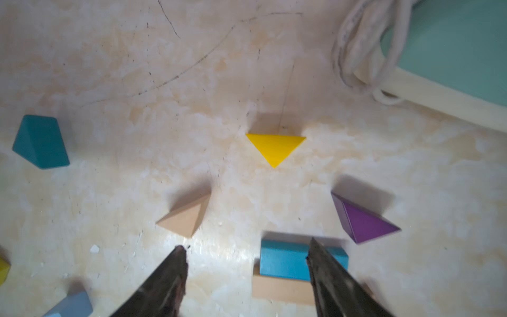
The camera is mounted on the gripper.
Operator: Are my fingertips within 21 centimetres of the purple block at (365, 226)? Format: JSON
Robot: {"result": true}
